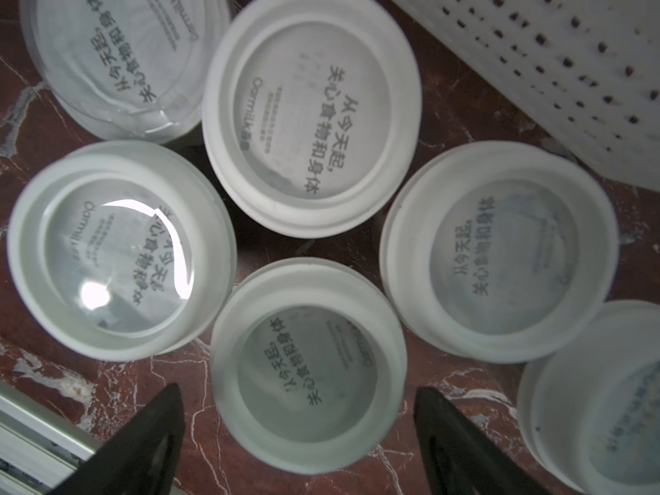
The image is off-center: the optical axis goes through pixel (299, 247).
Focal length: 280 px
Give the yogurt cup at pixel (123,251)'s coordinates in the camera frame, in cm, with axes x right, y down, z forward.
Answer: -6.2, 0.3, 9.9
